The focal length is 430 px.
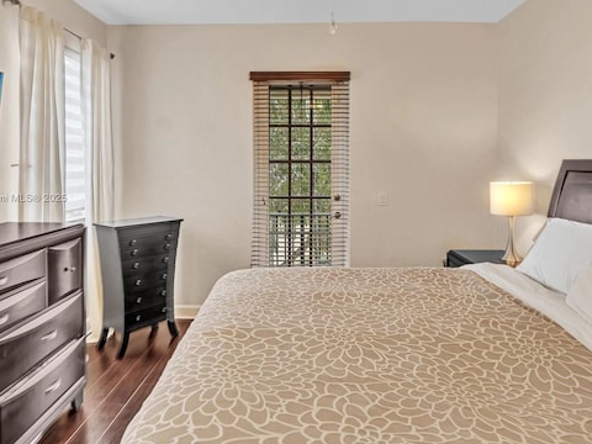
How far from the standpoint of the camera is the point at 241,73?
12.1ft

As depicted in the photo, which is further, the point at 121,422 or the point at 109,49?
the point at 109,49

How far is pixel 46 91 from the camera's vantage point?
2.65 m

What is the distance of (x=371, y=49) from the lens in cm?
364

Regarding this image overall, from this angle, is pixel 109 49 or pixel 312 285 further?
pixel 109 49

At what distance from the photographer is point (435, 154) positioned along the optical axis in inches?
146

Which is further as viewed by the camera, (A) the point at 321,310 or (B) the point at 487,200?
(B) the point at 487,200

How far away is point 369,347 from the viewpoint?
1.40 meters

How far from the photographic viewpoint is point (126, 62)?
12.2 feet

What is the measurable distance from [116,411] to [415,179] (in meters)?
2.81

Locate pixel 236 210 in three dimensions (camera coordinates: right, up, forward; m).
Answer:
(-0.53, 0.11, 3.83)

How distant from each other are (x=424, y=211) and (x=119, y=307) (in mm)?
2598

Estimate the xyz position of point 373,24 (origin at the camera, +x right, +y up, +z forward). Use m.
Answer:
(0.67, 1.71, 3.60)

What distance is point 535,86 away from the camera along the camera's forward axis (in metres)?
3.01

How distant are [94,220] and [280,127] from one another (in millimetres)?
1716

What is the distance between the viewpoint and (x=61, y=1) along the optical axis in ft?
9.79

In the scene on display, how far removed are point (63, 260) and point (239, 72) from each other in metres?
2.24

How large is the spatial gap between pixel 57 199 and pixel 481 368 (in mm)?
2695

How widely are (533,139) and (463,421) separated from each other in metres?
2.69

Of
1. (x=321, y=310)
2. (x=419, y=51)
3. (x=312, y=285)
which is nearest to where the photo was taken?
(x=321, y=310)

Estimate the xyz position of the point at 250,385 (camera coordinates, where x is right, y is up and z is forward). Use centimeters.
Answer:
(-12, -43, 116)

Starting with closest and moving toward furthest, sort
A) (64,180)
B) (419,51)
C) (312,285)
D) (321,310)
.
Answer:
(321,310), (312,285), (64,180), (419,51)

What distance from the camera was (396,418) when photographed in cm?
101
